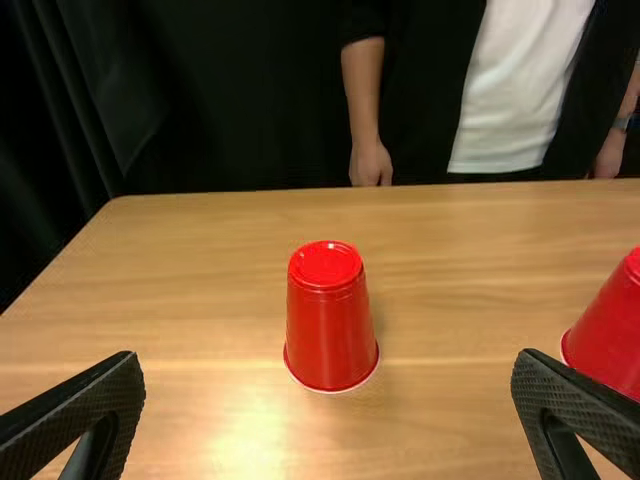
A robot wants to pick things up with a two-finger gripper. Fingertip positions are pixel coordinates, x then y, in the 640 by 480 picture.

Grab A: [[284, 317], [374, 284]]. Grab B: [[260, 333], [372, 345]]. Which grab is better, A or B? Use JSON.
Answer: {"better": "A", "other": "misses"}

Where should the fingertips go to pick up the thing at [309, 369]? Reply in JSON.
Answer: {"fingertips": [[276, 300], [379, 295]]}

